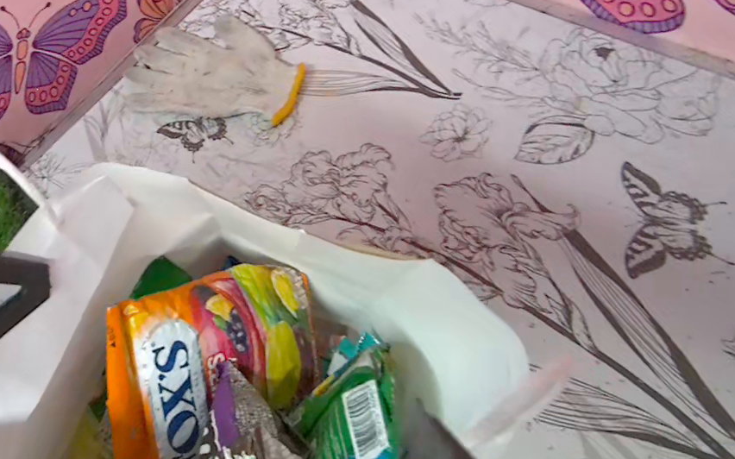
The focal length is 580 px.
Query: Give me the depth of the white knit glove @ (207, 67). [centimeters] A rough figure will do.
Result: 64 centimeters
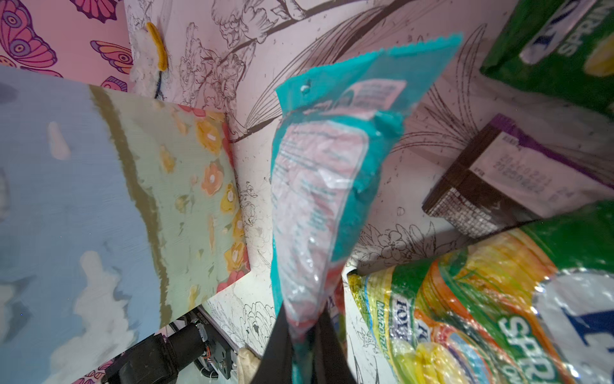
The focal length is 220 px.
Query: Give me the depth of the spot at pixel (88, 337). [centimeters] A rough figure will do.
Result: 14 centimeters
